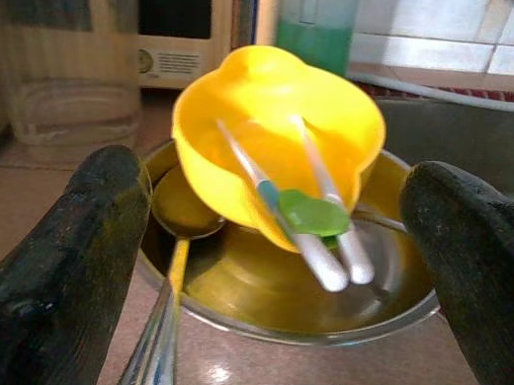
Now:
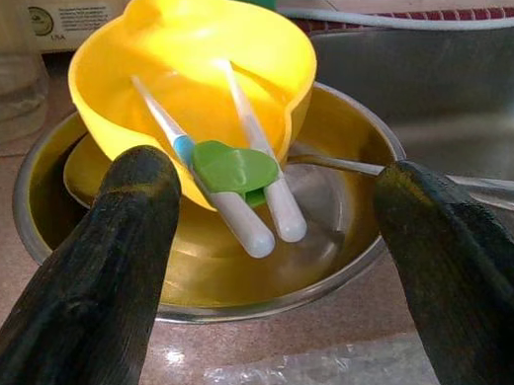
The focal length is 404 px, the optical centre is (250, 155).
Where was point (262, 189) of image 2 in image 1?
[335, 236]
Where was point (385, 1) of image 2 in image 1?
[447, 75]
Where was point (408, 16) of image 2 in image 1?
[468, 92]
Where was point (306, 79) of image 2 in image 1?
[375, 146]
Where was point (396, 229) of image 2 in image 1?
on the gripper
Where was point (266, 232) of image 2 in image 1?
[341, 271]
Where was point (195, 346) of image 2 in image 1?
[250, 365]
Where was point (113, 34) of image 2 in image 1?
[210, 83]
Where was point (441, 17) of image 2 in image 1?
[501, 97]
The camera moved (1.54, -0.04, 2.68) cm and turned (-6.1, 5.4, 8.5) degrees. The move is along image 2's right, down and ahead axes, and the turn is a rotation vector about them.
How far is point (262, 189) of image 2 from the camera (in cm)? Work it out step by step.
In image 1: (335, 236)
Lens distortion: small
Without the rotation = (335, 236) rotated by (6.1, -5.4, -8.5) degrees = (303, 181)
Parallax in x = 303 - 262 = 41 px
Pixels from centre = 303 - 250 = 53 px
Depth = (focal length · move right - pixels from centre · move ahead) / parallax = (404 · 1.54 - 53 · 2.68) / 41 = (622.16 - 142.04) / 41 = 480.12 / 41 = 11.7 cm
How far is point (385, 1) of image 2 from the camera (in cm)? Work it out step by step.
In image 1: (447, 75)
Lens distortion: small
Without the rotation = (447, 75) rotated by (6.1, -5.4, -8.5) degrees = (390, 8)
Parallax in y = 8 - 1 = 7 px, too small to triangulate
Depth ≈ 47.2 cm
